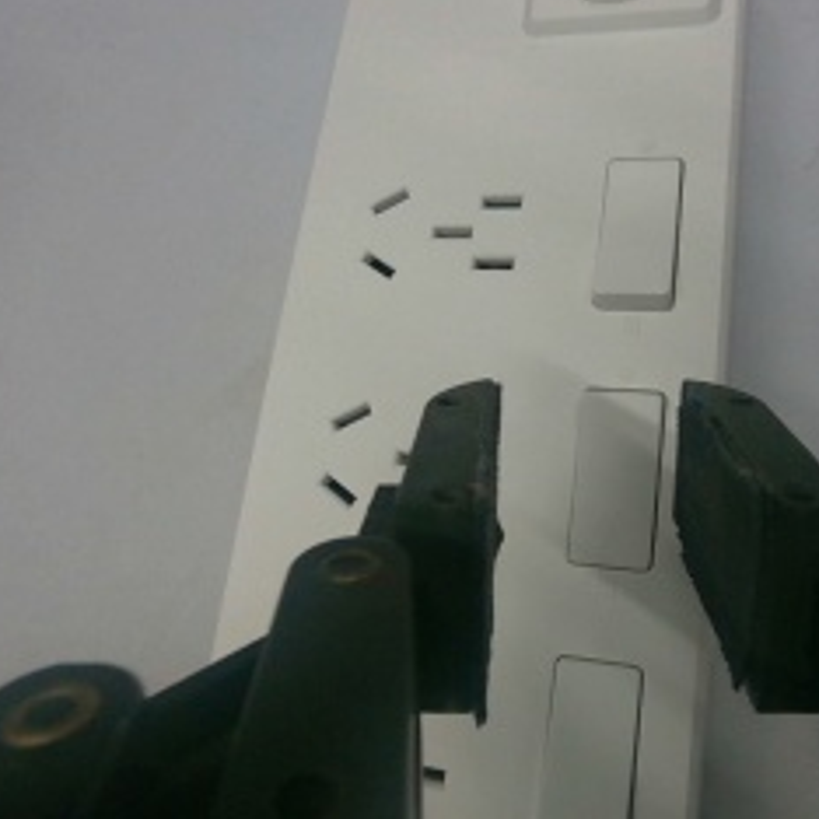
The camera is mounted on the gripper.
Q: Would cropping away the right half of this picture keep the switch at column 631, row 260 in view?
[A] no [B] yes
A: A
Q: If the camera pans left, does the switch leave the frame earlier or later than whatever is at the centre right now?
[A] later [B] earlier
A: B
